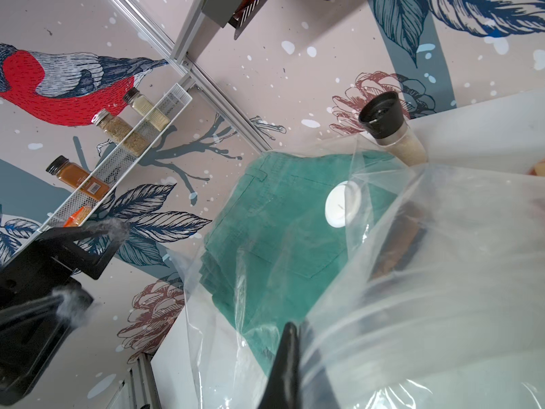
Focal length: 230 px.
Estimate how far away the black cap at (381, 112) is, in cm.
36.8
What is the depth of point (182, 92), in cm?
63.6
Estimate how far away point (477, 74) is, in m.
0.397
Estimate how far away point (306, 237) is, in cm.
29.1
